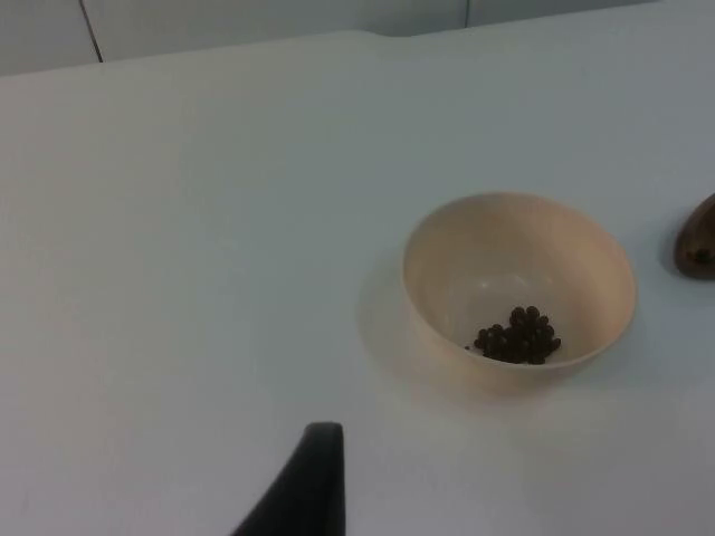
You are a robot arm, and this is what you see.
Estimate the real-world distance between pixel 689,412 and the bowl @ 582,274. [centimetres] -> 11.1 cm
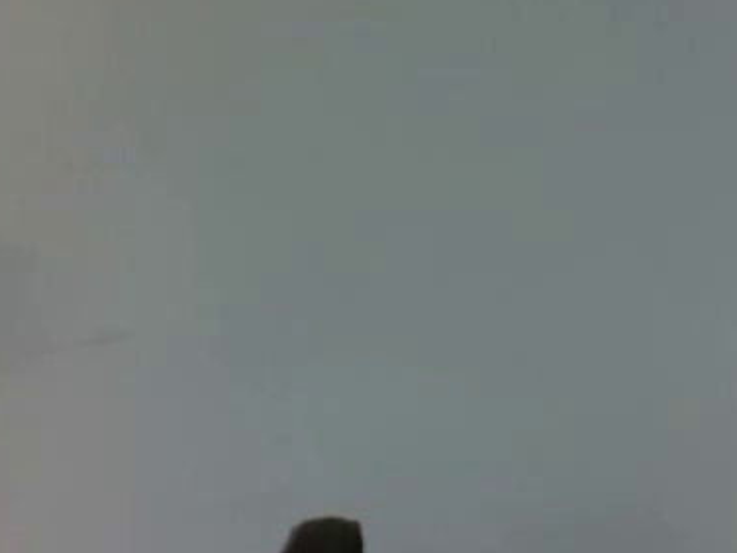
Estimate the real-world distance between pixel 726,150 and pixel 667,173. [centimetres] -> 3.2 cm
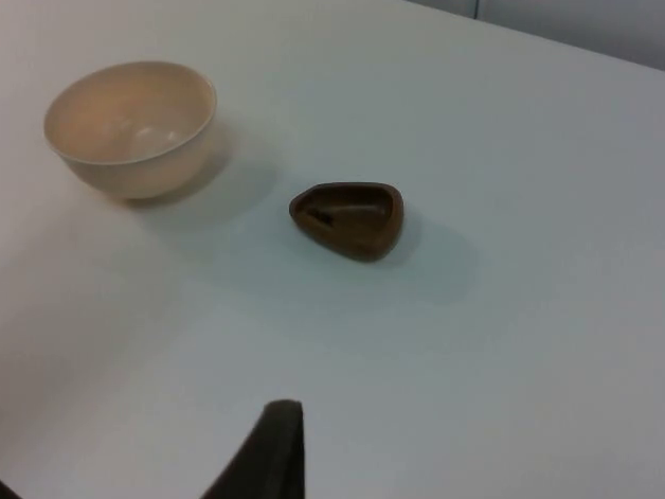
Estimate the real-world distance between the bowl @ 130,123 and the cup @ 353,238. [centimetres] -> 26.2 cm
